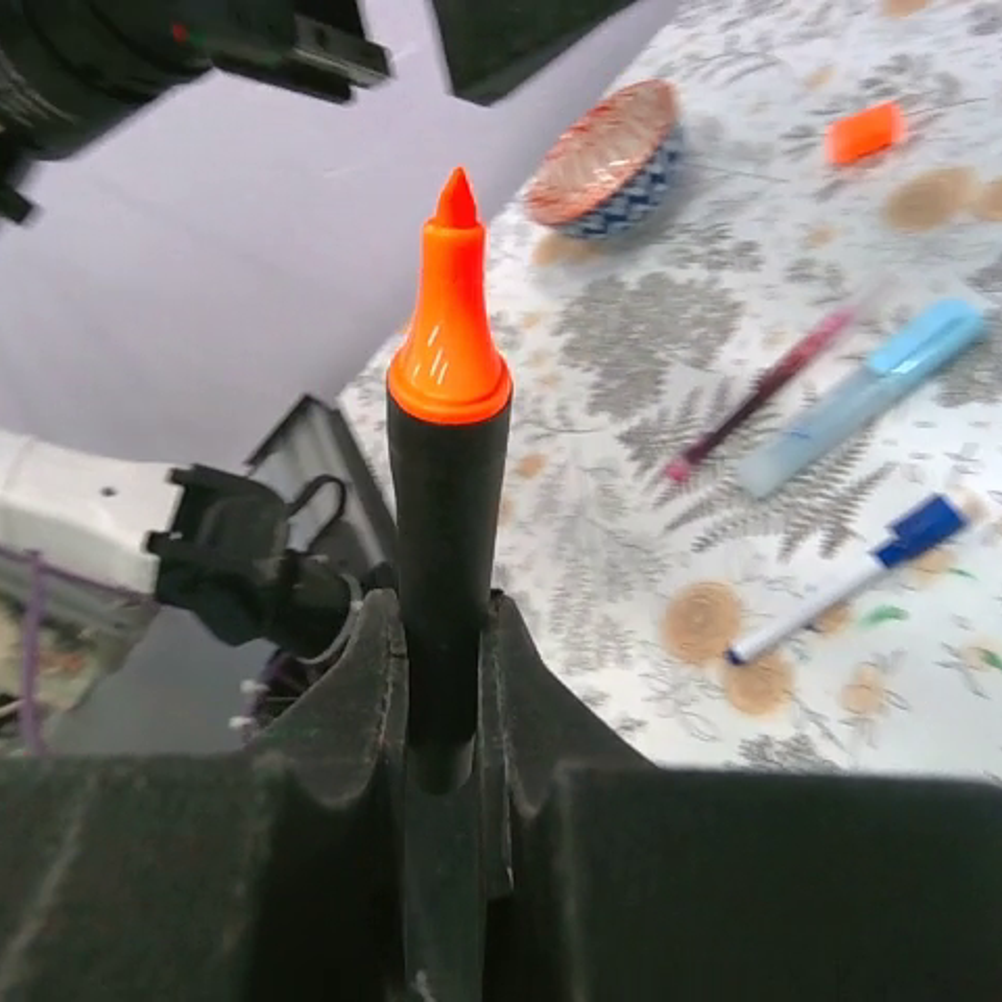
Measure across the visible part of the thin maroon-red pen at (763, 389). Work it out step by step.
Physical size ≈ 13.7 cm
Edge pixels: (668, 476), (881, 282)
Size in the image = √((881 - 668)² + (476 - 282)²) = 288 px
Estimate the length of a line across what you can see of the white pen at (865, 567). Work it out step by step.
Physical size ≈ 10.5 cm
Edge pixels: (730, 658), (959, 505)
Size in the image = √((959 - 730)² + (658 - 505)²) = 275 px
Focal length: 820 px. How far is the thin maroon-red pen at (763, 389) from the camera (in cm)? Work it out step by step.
Depth = focal length · physical size / size in the image = 820 · 13.7 / 288 = 39.0 cm
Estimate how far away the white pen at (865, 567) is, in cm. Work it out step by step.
Depth = focal length · physical size / size in the image = 820 · 10.5 / 275 = 31.3 cm
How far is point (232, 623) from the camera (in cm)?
49.1
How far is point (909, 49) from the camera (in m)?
0.460
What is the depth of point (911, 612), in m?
0.306
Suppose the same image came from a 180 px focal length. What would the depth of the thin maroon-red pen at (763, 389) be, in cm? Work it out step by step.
Depth = focal length · physical size / size in the image = 180 · 13.7 / 288 = 8.6 cm
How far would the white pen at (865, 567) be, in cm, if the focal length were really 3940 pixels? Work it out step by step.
Depth = focal length · physical size / size in the image = 3940 · 10.5 / 275 = 150.4 cm
